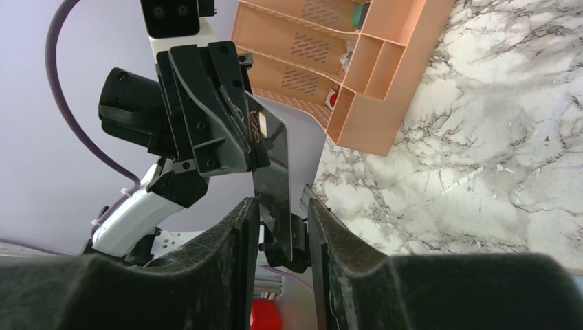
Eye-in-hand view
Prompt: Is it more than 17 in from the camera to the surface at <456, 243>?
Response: no

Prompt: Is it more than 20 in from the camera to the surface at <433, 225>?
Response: no

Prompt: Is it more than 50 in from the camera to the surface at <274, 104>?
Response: no

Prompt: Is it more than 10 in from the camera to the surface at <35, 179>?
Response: yes

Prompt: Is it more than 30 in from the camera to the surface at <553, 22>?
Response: no

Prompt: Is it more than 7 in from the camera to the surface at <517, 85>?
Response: yes

